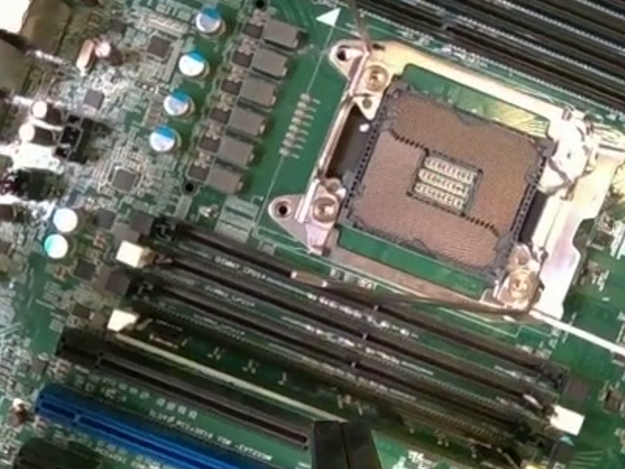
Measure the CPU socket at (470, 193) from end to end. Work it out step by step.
Actual size ≈ 8.6 cm
Edges: (328, 137), (574, 234)
Size in pixels = √((574 - 328)² + (234 - 137)²) = 264 px
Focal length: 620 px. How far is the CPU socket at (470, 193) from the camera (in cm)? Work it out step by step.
Distance from the camera = focal length × actual size / size in pixels = 620 × 8.6 / 264 = 20.2 cm
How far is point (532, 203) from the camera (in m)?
0.21
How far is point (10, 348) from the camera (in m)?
0.21
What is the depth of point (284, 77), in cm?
20.7
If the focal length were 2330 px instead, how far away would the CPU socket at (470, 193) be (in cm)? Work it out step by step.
Distance from the camera = focal length × actual size / size in pixels = 2330 × 8.6 / 264 = 75.9 cm
